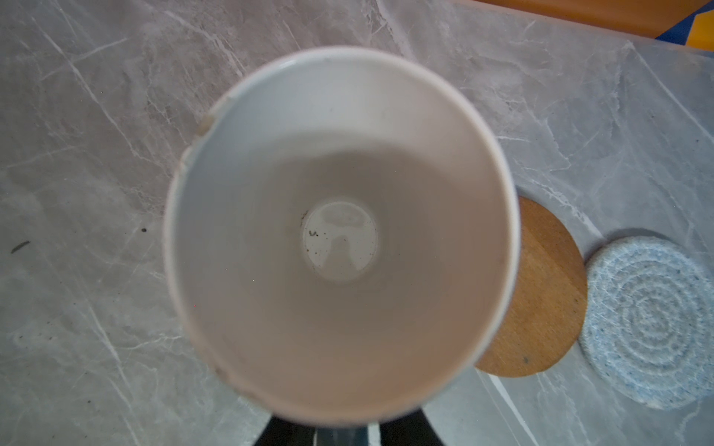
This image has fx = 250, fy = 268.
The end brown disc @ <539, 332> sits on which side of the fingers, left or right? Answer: Right
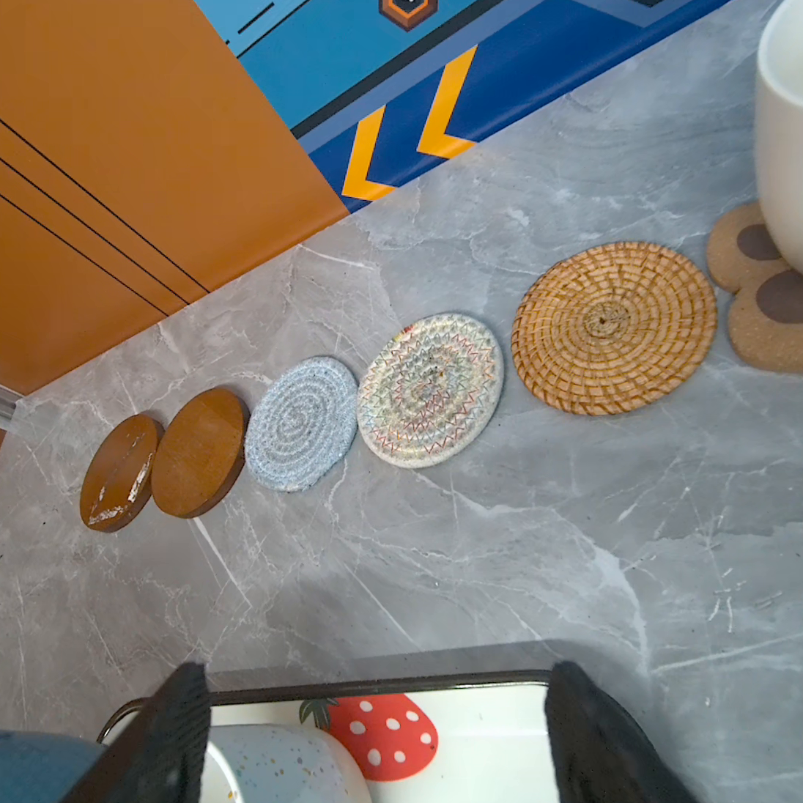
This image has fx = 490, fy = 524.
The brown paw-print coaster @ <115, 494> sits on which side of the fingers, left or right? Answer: Left
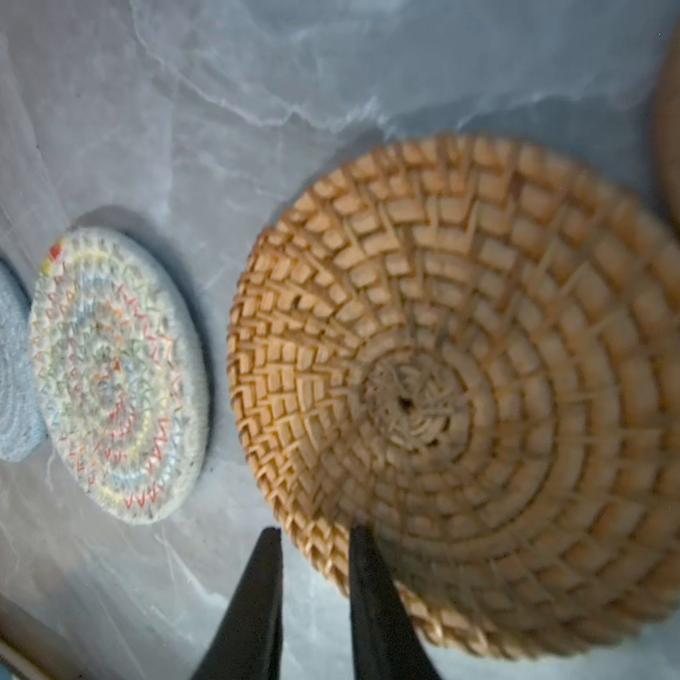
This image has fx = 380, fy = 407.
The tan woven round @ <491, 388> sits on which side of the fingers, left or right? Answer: Right
